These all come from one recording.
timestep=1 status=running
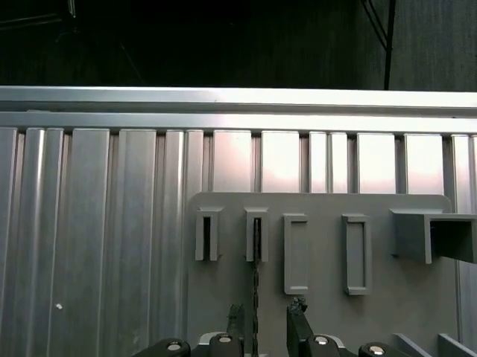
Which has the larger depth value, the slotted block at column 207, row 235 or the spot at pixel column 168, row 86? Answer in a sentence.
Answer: The spot at pixel column 168, row 86 is more distant.
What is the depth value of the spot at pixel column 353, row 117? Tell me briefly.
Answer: About 246 mm.
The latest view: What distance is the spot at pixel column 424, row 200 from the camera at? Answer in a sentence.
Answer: The spot at pixel column 424, row 200 sits about 236 mm away.
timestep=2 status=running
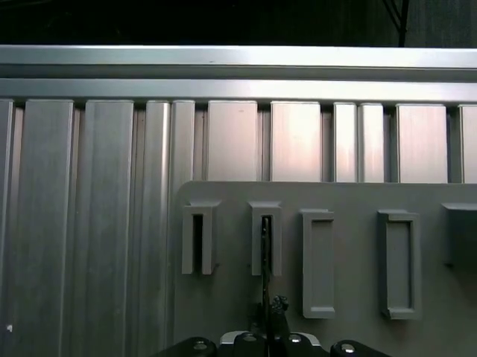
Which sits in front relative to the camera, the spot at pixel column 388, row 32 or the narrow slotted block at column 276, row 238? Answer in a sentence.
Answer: It looks like the narrow slotted block at column 276, row 238 is nearer.
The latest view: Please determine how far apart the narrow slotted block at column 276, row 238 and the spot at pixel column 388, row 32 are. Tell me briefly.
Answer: 1096 mm
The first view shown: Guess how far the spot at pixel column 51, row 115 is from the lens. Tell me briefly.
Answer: Close to 244 mm.
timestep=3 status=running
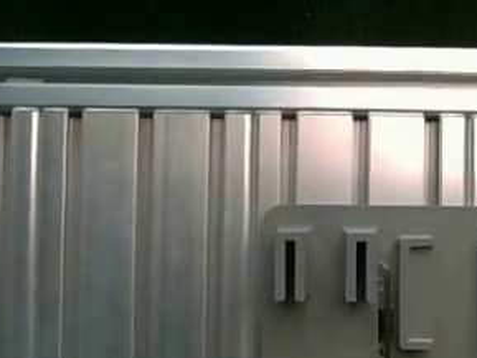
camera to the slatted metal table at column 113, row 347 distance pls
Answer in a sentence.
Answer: I'd estimate 367 mm.
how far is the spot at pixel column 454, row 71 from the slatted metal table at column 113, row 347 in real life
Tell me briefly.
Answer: ~240 mm
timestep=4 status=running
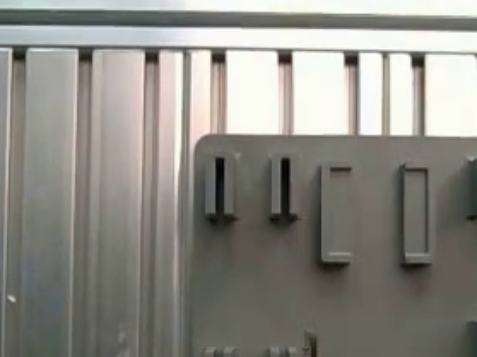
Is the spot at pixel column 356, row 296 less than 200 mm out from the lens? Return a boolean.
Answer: false
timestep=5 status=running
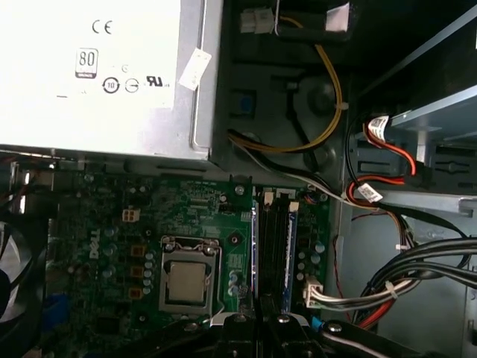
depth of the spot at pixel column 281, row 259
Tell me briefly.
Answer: Estimated at 243 mm.
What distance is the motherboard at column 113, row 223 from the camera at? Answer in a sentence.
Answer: The motherboard at column 113, row 223 sits about 252 mm away.
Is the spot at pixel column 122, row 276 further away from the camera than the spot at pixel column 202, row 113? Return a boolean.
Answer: true
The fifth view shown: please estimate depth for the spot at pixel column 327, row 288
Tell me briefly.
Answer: Roughly 263 mm from the viewpoint.
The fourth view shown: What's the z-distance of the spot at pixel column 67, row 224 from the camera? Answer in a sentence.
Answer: The depth is 401 mm.
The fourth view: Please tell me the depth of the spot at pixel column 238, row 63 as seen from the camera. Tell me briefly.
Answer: Maybe 414 mm.
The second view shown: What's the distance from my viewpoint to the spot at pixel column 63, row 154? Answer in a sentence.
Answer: The spot at pixel column 63, row 154 sits about 185 mm away.
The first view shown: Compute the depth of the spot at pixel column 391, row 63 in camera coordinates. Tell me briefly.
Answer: 1051 mm.
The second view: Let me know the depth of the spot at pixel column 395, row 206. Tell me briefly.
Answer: Close to 176 mm.
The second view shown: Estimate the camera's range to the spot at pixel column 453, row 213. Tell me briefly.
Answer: Around 171 mm.
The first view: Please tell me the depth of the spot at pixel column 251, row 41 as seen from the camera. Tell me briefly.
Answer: Close to 1070 mm.
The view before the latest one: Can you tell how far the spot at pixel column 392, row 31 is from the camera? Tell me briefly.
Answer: Approximately 415 mm.
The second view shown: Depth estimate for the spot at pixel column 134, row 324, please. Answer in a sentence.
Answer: It's about 180 mm away.
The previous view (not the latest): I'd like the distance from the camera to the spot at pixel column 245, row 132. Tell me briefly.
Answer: Around 406 mm.
